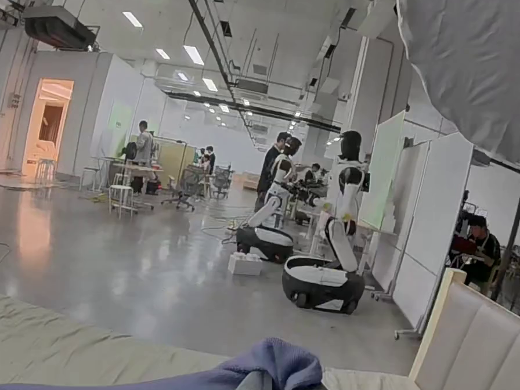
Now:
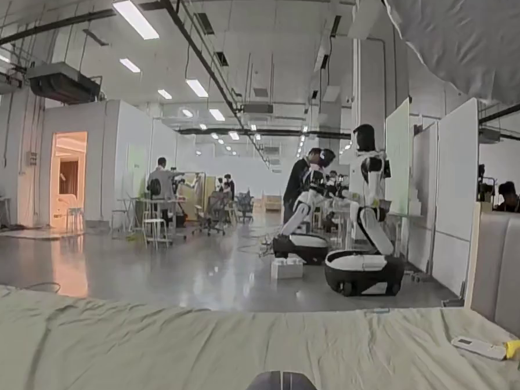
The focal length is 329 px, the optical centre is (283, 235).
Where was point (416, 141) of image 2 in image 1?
[404, 154]
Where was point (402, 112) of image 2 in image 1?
[396, 122]
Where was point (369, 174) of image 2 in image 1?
[346, 186]
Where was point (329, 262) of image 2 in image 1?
[288, 267]
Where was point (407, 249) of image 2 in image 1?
[373, 263]
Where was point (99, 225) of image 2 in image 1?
[70, 180]
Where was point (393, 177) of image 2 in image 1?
[371, 192]
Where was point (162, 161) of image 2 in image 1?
[143, 124]
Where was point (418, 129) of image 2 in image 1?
[408, 143]
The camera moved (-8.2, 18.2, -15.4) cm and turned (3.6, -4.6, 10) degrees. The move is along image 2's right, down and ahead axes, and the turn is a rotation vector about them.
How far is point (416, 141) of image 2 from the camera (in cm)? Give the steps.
Match in image 1: (404, 154)
Lens distortion: too large to triangulate
Estimated depth ≈ 405.3 cm
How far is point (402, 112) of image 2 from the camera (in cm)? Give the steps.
Match in image 1: (396, 122)
Lens distortion: too large to triangulate
Estimated depth ≈ 385.4 cm
